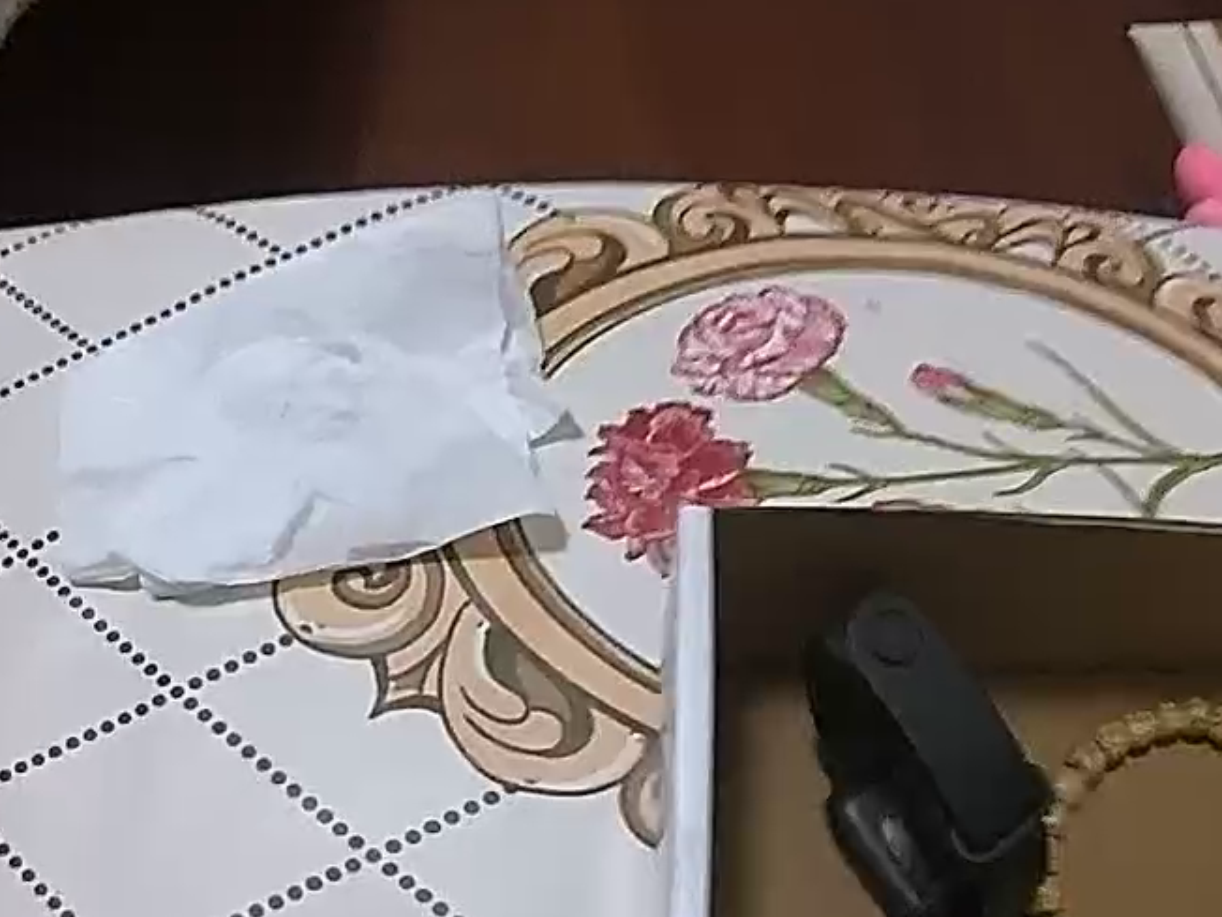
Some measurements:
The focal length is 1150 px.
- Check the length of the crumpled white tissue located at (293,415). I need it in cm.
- 13.1 centimeters
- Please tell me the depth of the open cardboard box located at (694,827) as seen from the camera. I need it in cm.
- 17.3 centimeters
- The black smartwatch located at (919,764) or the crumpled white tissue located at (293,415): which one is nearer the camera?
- The black smartwatch
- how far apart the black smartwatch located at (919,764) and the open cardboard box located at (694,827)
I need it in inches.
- 2.0 inches
